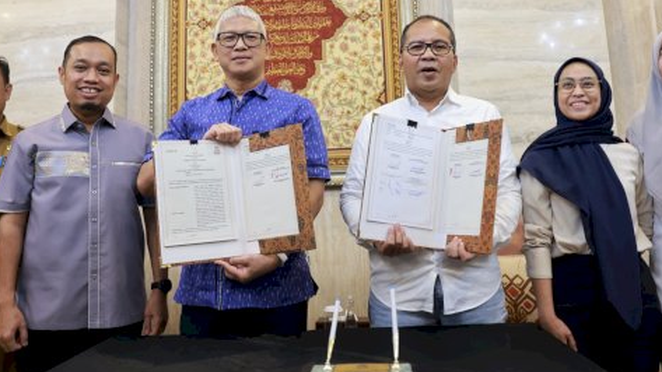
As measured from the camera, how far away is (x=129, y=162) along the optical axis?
181 centimetres

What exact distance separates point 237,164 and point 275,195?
5.1 inches

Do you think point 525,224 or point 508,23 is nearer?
point 525,224

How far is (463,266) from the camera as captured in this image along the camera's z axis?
5.23 ft

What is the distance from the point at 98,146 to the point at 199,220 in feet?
2.18

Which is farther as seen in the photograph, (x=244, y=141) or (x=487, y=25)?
(x=487, y=25)

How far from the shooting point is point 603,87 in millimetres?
1704

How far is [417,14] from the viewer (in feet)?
10.2

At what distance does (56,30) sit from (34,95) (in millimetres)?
413

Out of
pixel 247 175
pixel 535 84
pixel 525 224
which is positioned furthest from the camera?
pixel 535 84

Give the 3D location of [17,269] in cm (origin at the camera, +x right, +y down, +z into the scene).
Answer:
(-99, 26, 173)

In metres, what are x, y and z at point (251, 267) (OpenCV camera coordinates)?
(-0.21, 0.21, 1.42)

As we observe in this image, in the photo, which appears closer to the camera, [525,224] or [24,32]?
[525,224]

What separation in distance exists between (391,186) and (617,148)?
2.64 ft

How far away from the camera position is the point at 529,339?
1181mm

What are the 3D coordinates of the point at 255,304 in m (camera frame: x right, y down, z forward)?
(-0.21, 0.33, 1.52)

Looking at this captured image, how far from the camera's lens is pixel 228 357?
111 centimetres

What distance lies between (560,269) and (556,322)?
0.16m

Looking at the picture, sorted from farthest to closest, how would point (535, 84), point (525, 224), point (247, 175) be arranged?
point (535, 84)
point (525, 224)
point (247, 175)

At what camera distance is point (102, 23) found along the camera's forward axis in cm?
313

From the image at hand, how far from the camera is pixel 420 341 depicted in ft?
3.87

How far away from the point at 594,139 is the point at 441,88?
0.51 meters

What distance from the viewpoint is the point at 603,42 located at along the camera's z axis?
2.88 metres
